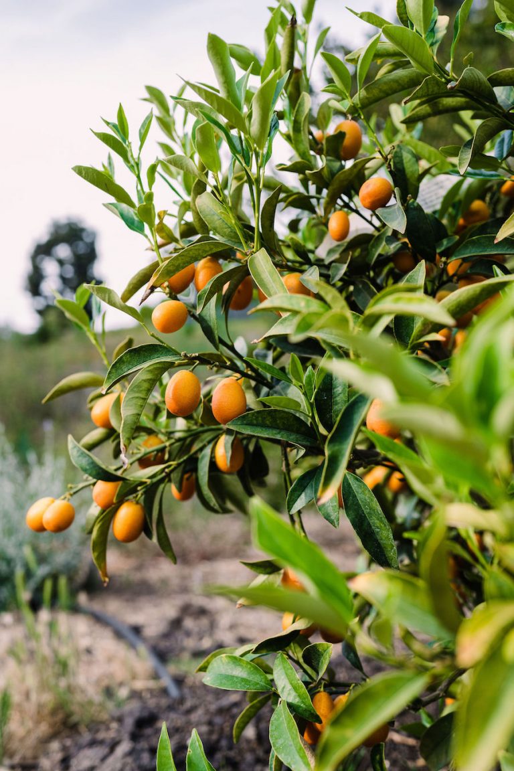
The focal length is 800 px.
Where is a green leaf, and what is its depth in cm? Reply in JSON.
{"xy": [300, 558], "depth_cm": 39.0}
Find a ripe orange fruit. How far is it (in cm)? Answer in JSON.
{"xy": [183, 393], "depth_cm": 60.7}
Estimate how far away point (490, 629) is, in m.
0.363
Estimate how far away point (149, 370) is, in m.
0.602
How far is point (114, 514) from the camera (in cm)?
70.7
